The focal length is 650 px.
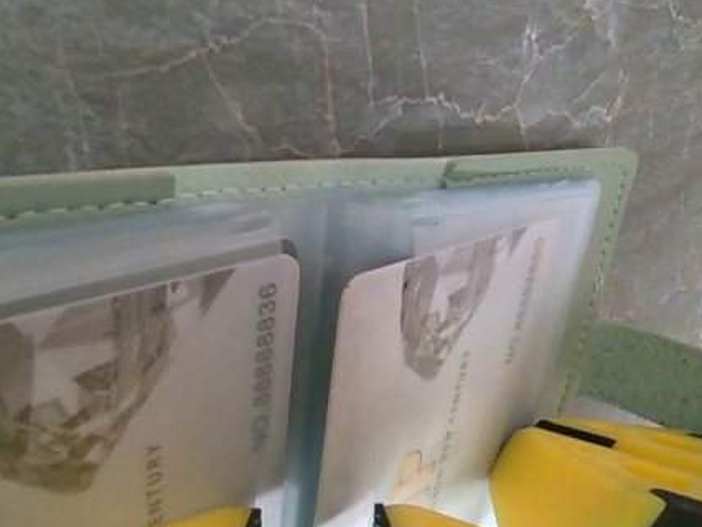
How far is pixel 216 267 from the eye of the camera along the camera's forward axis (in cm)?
7.2

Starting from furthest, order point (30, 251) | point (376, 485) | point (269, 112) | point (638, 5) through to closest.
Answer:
point (638, 5) > point (376, 485) > point (269, 112) > point (30, 251)

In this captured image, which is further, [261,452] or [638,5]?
[638,5]

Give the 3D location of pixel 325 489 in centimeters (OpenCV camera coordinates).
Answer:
(-0.4, 3.3, 9.4)

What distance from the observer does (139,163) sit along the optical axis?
7.2cm

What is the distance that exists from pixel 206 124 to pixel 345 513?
62mm

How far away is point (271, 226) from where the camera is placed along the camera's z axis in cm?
8.0

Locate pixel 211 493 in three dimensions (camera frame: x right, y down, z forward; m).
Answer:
(-0.018, 0.030, 0.083)

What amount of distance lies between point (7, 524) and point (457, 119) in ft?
0.27

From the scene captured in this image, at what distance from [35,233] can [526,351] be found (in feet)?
0.31

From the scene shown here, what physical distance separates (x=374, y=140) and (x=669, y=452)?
0.09m

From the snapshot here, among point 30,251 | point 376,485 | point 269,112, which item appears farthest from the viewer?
point 376,485

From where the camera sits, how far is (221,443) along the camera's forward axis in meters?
0.08

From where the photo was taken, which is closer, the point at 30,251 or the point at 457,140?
the point at 30,251

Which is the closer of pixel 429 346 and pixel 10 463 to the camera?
pixel 10 463

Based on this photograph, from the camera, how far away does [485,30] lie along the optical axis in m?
0.10

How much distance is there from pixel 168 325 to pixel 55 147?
2.2 cm

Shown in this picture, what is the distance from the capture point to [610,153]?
14.0 cm

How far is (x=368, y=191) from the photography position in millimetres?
94

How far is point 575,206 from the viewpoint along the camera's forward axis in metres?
0.12

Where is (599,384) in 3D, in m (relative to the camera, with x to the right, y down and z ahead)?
(0.060, 0.029, 0.159)

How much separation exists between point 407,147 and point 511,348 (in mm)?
45

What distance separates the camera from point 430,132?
102 millimetres
